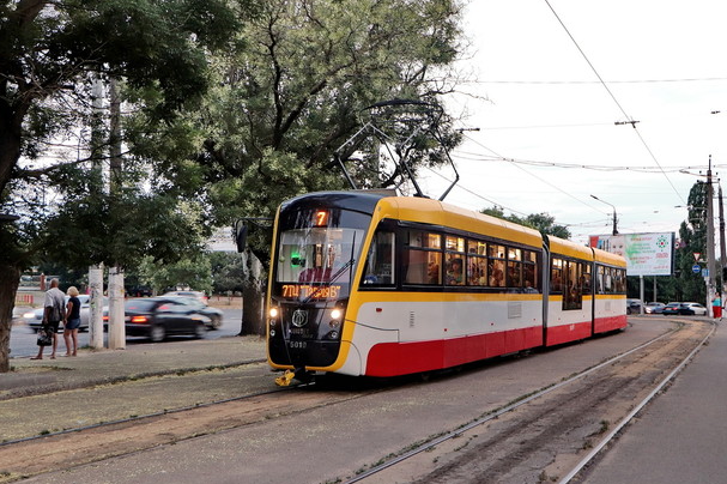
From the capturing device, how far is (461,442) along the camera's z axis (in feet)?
27.6

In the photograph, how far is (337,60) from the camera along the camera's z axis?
23.2 metres

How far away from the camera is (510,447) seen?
27.0 ft

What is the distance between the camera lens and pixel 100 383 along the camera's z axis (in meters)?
13.8

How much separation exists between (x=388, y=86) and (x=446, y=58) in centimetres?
391

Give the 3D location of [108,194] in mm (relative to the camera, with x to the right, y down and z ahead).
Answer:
(-4870, -903, 15469)

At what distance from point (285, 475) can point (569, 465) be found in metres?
2.63

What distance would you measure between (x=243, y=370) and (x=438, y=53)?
13665 millimetres

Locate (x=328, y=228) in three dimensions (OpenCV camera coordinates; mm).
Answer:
(-527, -209, 12304)

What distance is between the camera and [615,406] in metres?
11.2

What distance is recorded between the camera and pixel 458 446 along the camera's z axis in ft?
27.0

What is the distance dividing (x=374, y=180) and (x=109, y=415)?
58.4 ft

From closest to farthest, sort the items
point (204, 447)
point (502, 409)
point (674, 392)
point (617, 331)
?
point (204, 447)
point (502, 409)
point (674, 392)
point (617, 331)

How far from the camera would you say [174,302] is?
27.2m

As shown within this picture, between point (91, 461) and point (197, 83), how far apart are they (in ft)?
29.6

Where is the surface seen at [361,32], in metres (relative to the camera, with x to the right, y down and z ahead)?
(-0.07, -5.93, 22.97)

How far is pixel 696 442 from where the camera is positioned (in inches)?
339

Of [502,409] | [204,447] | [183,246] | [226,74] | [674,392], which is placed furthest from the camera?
[226,74]

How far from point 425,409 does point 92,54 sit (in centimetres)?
847

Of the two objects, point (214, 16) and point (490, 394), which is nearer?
point (490, 394)

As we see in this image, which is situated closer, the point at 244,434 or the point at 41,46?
the point at 244,434

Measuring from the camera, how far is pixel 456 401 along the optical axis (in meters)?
11.5

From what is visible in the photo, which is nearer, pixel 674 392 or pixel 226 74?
pixel 674 392
